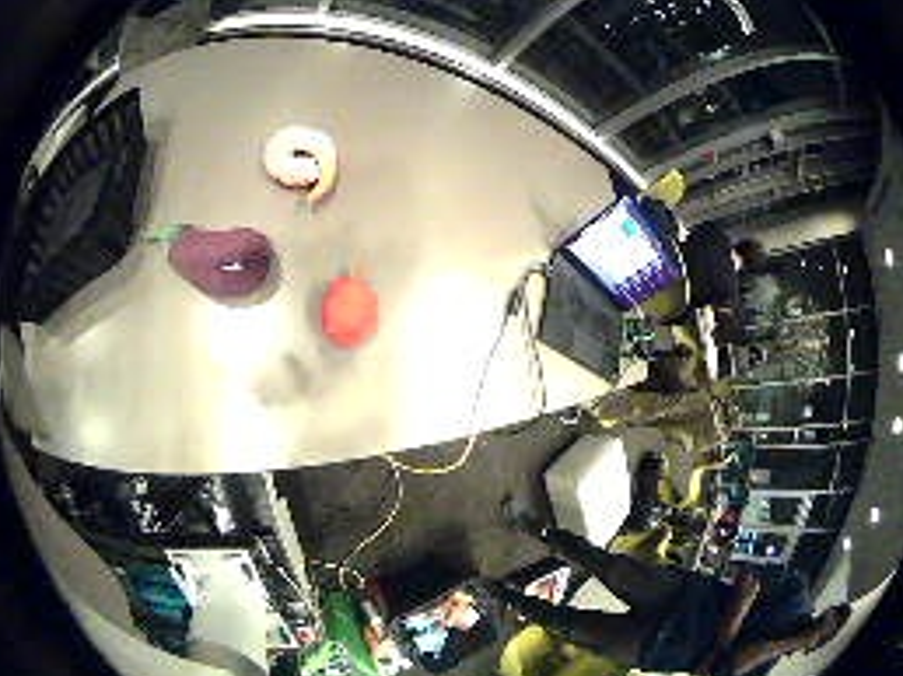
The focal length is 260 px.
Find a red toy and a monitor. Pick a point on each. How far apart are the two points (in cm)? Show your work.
Red toy: pixel (348, 309), depth ≈ 31.2 cm
Monitor: pixel (621, 250), depth ≈ 60.0 cm
Offset in the image plane ≈ 58.7 cm
Depth offset = 60.0 - 31.2 = 28.8 cm
Straight-line distance = √(offset in the image plane² + depth offset²) = √(58.7² + 28.8²) = 65.4 cm
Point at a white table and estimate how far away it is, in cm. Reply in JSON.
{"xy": [439, 208], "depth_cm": 46.7}
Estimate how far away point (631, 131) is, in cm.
221.2
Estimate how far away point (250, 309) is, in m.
0.289
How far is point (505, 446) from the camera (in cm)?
129.9
